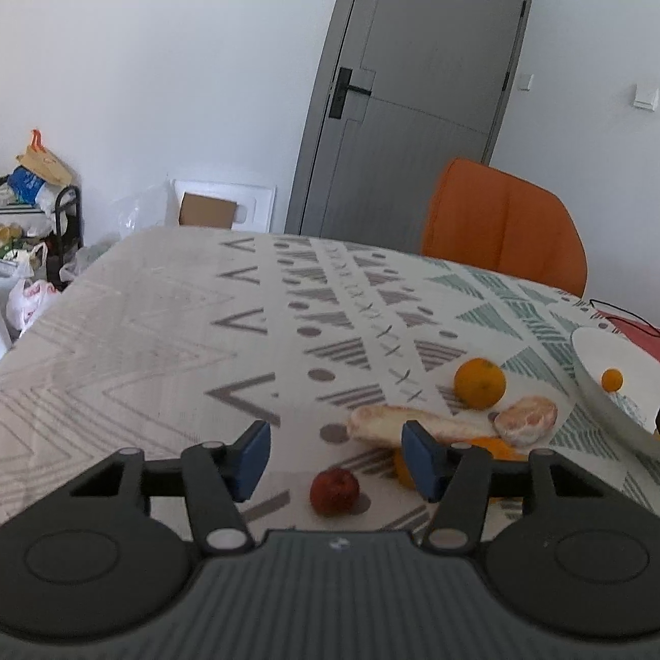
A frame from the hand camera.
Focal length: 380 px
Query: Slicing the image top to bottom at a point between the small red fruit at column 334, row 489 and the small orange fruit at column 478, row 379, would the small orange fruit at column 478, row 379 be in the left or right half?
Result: right
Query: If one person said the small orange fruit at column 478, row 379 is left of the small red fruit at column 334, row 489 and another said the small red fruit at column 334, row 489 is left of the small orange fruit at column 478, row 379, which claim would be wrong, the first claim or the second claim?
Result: the first claim
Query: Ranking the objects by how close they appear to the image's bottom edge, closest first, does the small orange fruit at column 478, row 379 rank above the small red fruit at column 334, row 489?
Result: no
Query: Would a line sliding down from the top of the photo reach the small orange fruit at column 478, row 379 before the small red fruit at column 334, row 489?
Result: yes
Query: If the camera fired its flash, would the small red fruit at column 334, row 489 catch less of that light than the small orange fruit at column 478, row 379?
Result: no
